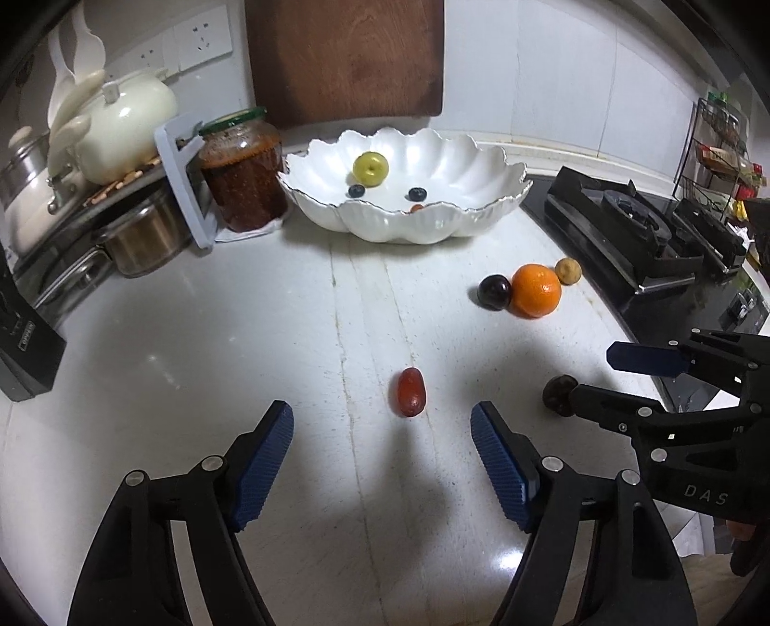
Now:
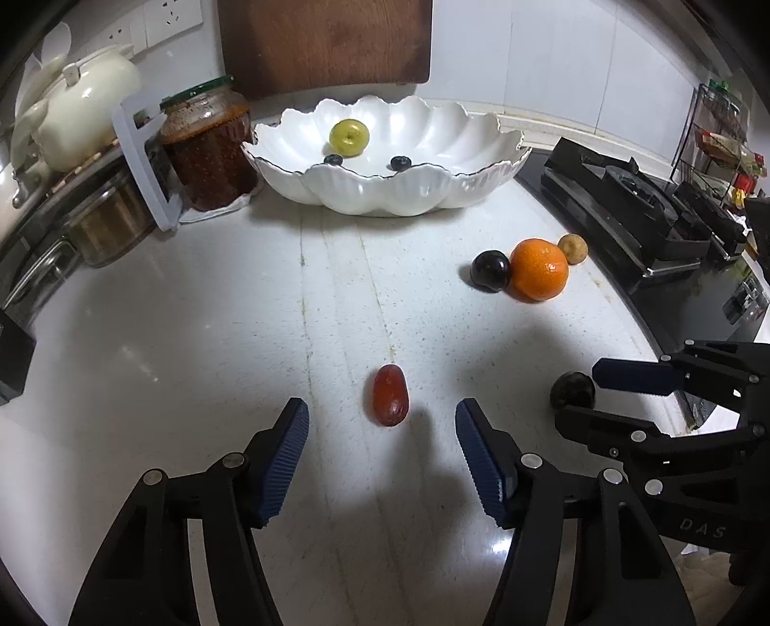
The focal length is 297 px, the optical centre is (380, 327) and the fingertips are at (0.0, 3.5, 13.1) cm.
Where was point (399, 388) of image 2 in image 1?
[418, 386]
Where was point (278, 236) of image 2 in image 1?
[310, 258]
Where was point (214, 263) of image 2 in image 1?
[252, 280]
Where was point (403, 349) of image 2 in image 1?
[421, 357]
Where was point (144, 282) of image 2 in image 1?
[175, 295]
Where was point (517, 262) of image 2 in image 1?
[517, 284]
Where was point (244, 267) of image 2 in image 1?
[281, 285]
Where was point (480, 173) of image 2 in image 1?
[486, 208]
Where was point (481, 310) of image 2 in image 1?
[487, 325]
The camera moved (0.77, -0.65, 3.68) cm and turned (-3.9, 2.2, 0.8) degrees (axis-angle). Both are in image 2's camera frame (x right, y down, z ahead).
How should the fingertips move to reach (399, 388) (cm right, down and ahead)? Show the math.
In image 1: (418, 386)
Lens distortion: small
With the camera's turn undone = (418, 386) rotated by (3.9, -2.2, -0.8) degrees = (407, 365)
Disparity in y = 365 − 388 = -23 px
Pixels from centre = 365 − 327 = 38 px
Depth = (focal length × move down − pixels from centre × move ahead) ÷ disparity = (297 × (-0.65) − 38 × 3.68) ÷ (-23) = (-193.05 − 139.84) ÷ (-23) = -332.89 ÷ (-23) = 14.5 cm
Right of the camera = (x − centre x) × depth ÷ focal length = (399 − 380) × 14.5 ÷ 297 = 0.9 cm
Down from the camera = (y − centre y) × depth ÷ focal length = (388 − 327) × 14.5 ÷ 297 = 3.0 cm
From the fingertips = (right, down, depth) − fingertips = (0.9, 3.0, 14.5) − (0.0, 3.5, 13.1) = (0.9, -0.5, 1.4) cm
Between the fingers? maybe
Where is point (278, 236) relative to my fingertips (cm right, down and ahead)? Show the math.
In image 1: (310, 258)
Lens distortion: too large to triangulate
Depth ≈ 24.0 cm
Right of the camera ≈ -8.9 cm
Down from the camera ≈ -8.0 cm
From the fingertips = (right, down, depth) − fingertips = (-8.9, -8.0, 24.0) − (0.0, 3.5, 13.1) = (-8.9, -11.5, 10.9) cm
Between the fingers? no
